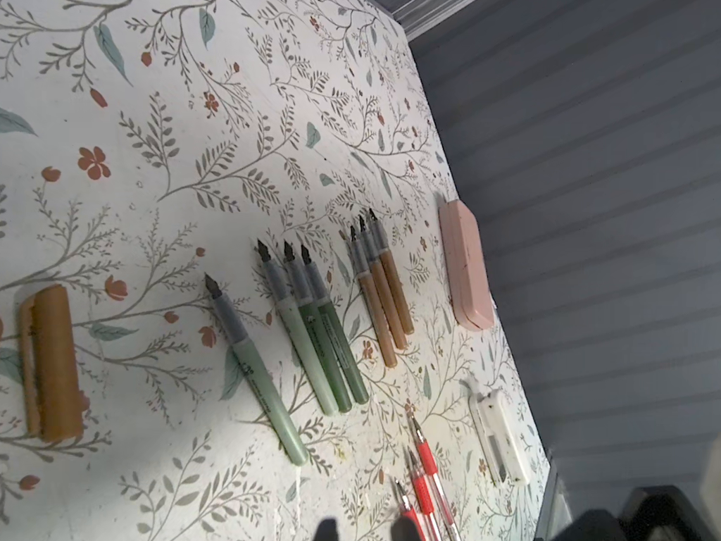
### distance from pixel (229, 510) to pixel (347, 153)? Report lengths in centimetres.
32.0 centimetres

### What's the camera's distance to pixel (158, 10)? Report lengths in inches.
11.9 inches

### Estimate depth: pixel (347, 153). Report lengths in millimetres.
467 millimetres

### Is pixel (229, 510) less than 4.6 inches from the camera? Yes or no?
No

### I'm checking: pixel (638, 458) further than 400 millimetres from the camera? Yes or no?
Yes

